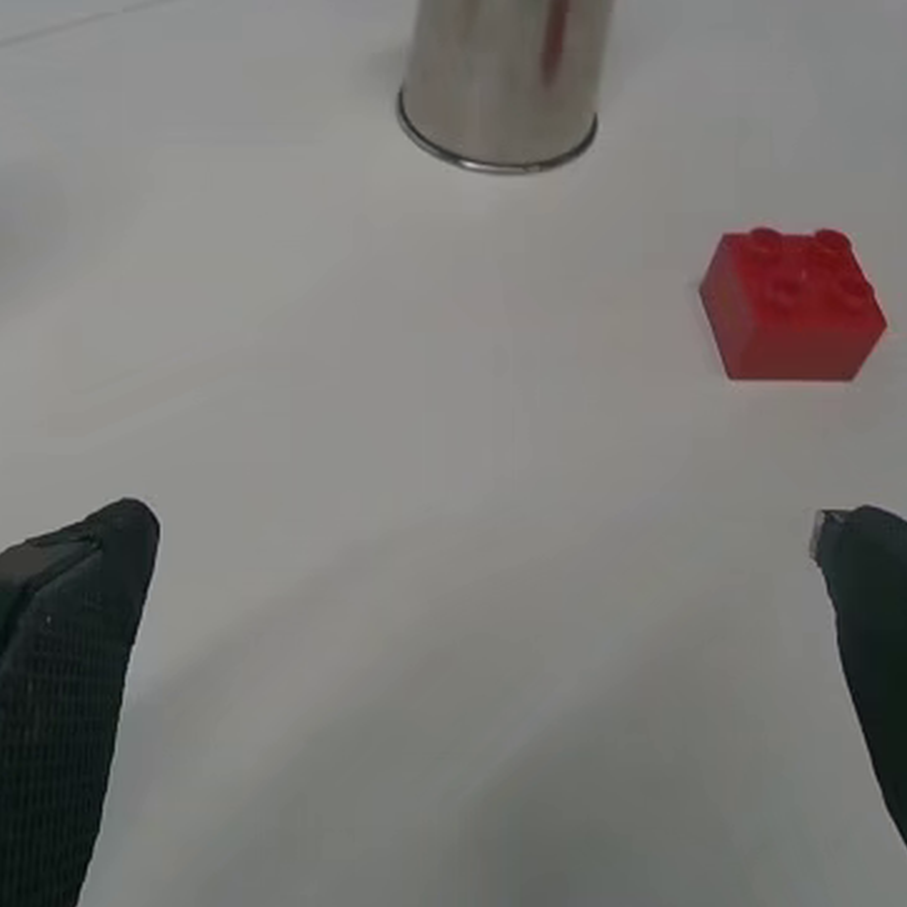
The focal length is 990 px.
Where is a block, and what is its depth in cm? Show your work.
Position in the image: (793, 301)
Endpoints: (703, 304), (878, 304)
Apparent size = 878 - 703 = 175 px
Actual size ≈ 3.9 cm
Depth = focal length × actual size / apparent size = 990 × 3.9 / 175 = 22.1 cm
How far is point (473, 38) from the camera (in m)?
0.250
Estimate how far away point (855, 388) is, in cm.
22.9
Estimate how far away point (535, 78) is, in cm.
25.4
